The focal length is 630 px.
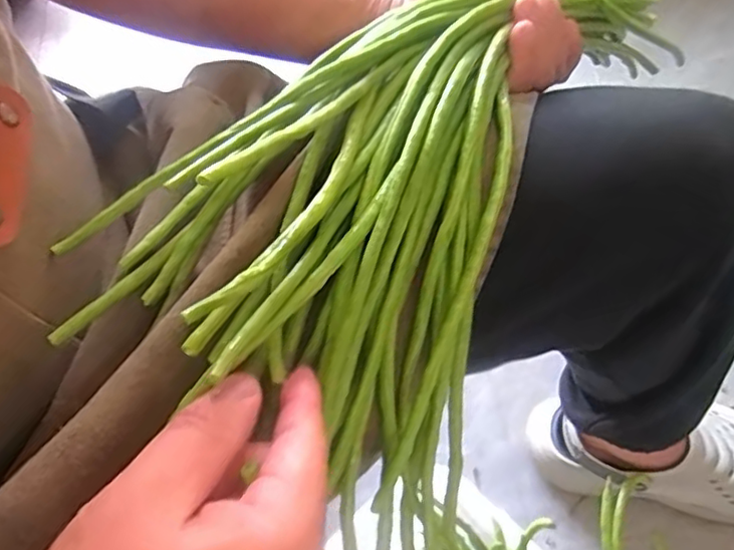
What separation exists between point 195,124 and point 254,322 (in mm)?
130

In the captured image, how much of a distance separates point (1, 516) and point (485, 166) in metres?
0.24

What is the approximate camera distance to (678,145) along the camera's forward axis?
0.30 meters

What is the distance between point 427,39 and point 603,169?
0.360ft

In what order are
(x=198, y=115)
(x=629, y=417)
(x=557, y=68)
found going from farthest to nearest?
(x=629, y=417) → (x=557, y=68) → (x=198, y=115)

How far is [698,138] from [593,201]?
0.192ft

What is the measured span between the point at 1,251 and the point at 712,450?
0.63m

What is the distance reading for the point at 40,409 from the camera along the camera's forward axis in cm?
26.4

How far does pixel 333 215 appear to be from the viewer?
0.895 ft

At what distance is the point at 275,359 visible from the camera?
0.26 meters

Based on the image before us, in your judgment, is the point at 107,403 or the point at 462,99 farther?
the point at 462,99

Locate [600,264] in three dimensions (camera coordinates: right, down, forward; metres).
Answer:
(0.123, -0.006, 0.321)

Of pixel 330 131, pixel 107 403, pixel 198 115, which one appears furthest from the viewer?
pixel 198 115

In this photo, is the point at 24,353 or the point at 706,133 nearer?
the point at 24,353

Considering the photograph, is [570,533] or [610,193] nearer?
[610,193]

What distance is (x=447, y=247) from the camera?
28.5 centimetres

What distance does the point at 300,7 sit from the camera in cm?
36.0

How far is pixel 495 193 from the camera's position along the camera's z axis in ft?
0.95

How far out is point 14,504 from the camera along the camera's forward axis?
0.21m

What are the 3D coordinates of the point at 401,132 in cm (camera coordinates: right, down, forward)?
(1.7, -6.7, 29.0)

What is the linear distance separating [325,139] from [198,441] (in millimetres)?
145

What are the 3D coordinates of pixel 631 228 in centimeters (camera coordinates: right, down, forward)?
(13.5, -2.4, 31.2)

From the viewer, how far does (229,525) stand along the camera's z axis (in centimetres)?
18.4
